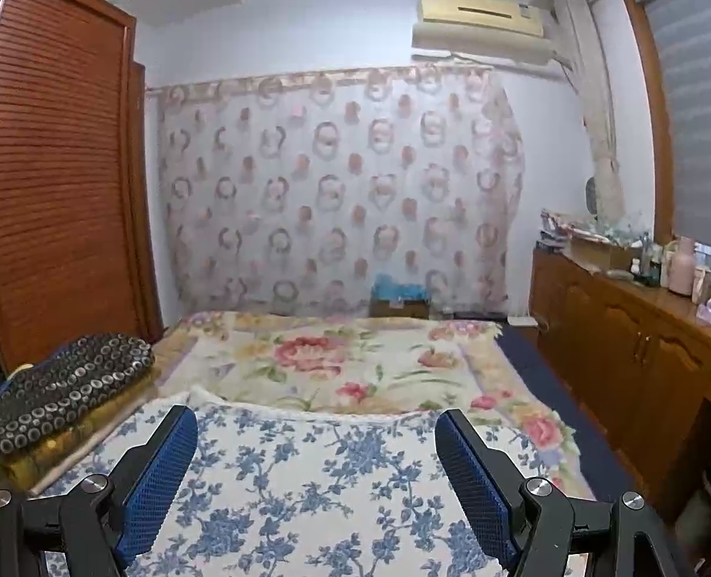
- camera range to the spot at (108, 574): 38 mm.
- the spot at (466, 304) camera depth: 2190 mm.
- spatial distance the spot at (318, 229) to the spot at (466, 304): 1020 mm.
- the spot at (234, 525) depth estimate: 268 mm.
